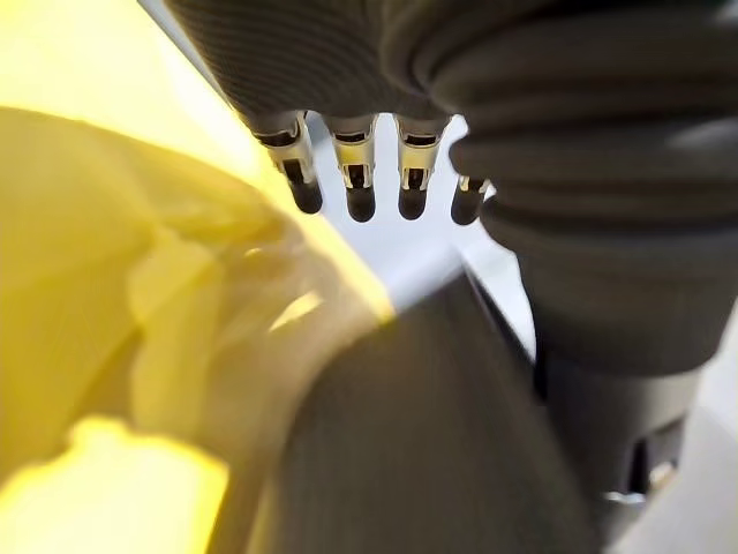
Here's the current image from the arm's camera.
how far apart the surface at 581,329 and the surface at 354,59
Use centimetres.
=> It's about 6.6 centimetres.
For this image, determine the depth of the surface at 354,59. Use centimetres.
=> That's 7.0 centimetres.
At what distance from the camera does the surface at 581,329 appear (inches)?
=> 2.5 inches, roughly.
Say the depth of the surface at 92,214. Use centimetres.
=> Approximately 13.0 centimetres.
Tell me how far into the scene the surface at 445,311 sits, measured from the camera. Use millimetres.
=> Depth: 109 millimetres.
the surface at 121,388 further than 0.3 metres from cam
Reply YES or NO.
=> NO
